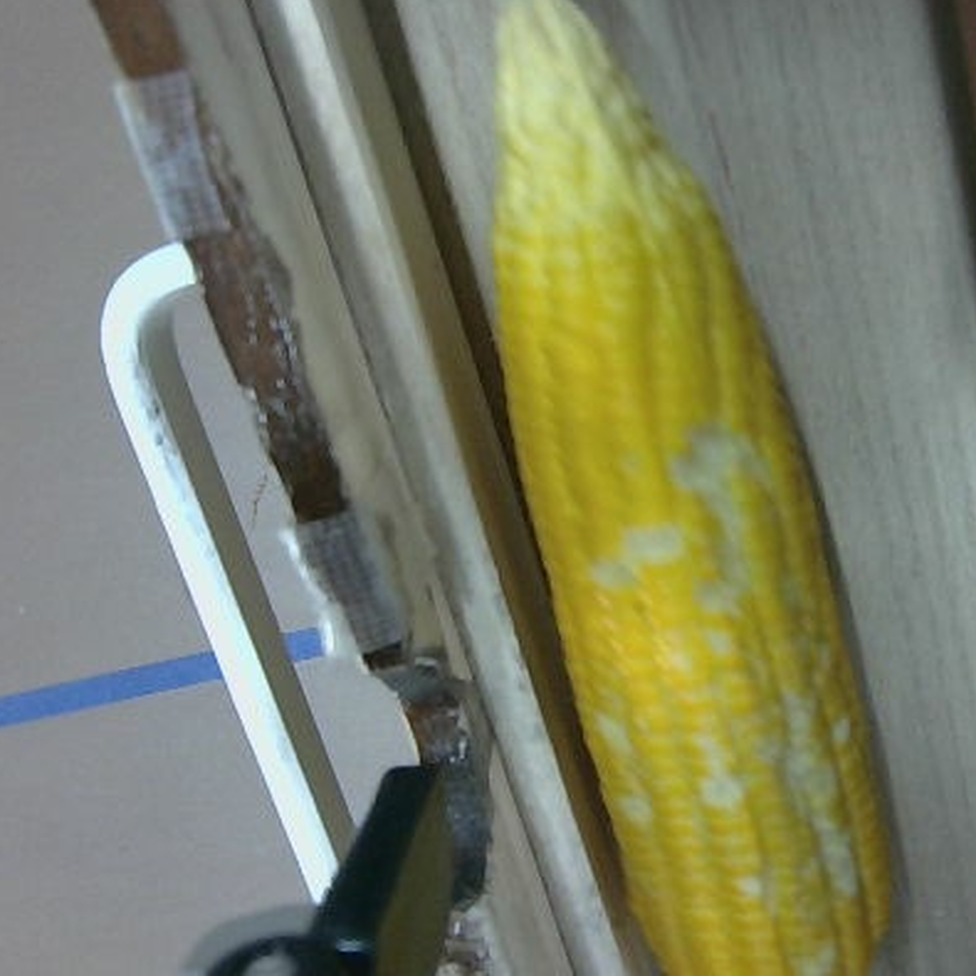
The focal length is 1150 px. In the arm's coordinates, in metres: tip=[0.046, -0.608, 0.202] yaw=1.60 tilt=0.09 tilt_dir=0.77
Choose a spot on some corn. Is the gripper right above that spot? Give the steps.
Corn: at (656, 433)
Spot straight below the gripper: (725, 707)
Error right in the picture ≈ -0.011 m
Error up in the picture ≈ 0.046 m
Picture right, in the arm's axes = (cos(yaw), sin(yaw)) = (cos(1.60), sin(1.60)) = (-0.029, 1.000)
Picture up, in the arm's axes = (-sin(yaw), cos(yaw)) = (-1.000, -0.029)
Move = error right × picture right + error up × picture up = -0.011 × (-0.029, 1.000) + 0.046 × (-1.000, -0.029) = (-0.046, -0.012) m
New position = tip + move = (0.046, -0.608) + (-0.046, -0.012) = (0.000, -0.620) m
Distance to move = √((-0.046)² + (-0.012)²) = 0.048 m
Lined up (within 0.02 m)? 0.048 ≥ 0.02, so no
